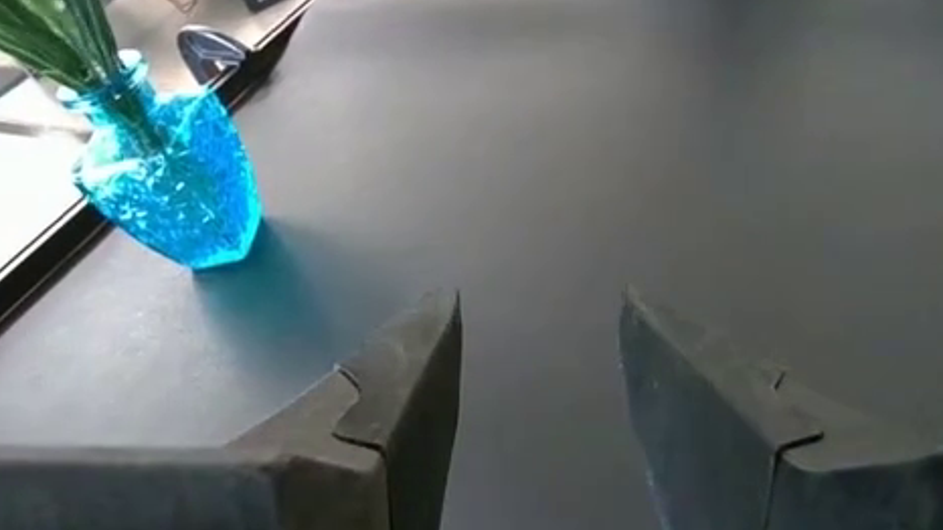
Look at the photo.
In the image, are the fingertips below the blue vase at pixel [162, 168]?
Yes
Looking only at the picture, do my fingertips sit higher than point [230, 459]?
Yes
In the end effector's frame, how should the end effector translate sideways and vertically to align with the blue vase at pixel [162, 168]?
Left by 18.2 centimeters / down by 4.3 centimeters
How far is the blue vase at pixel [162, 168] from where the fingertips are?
Approx. 29.9 centimeters
